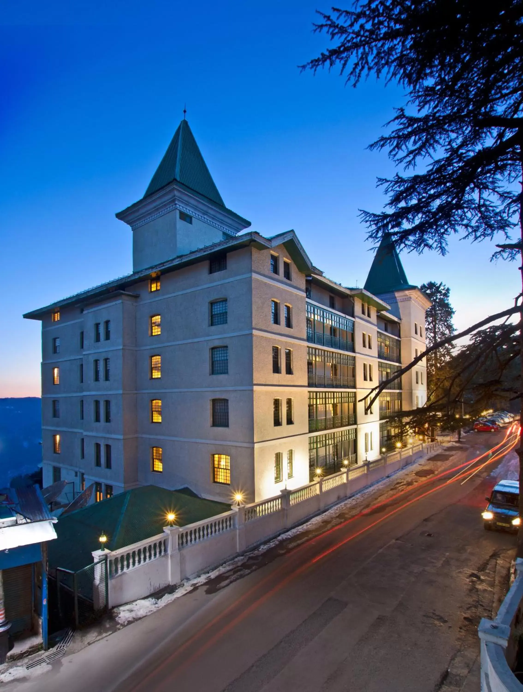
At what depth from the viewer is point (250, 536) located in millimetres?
15805

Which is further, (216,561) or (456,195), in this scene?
(216,561)

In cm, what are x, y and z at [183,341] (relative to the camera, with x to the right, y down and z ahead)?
(-500, -32, 2428)

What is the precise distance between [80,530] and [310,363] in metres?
18.0

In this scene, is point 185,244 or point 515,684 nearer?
point 515,684

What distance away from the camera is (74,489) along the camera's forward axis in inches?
1187

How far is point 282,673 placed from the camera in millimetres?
8164

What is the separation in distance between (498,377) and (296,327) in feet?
55.0

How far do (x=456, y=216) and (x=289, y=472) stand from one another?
19074 mm

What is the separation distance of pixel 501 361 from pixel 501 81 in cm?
608

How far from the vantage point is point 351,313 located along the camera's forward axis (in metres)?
34.2

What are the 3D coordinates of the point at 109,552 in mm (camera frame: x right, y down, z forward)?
(-4347, 5918, 10781)

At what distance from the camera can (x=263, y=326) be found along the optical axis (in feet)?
71.7

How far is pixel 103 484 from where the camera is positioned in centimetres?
2711

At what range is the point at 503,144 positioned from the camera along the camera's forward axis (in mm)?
6750

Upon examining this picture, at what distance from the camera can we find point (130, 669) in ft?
27.9

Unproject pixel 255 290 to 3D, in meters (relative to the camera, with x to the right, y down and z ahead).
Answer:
(-0.35, -3.12, 21.38)

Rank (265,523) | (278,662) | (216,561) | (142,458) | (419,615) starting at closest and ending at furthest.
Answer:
1. (278,662)
2. (419,615)
3. (216,561)
4. (265,523)
5. (142,458)

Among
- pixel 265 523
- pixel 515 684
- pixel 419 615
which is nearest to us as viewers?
pixel 515 684

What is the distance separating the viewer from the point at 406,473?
1193 inches

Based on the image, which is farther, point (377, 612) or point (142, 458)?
point (142, 458)

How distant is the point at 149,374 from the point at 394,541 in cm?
1824

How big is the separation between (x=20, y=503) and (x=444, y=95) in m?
13.2
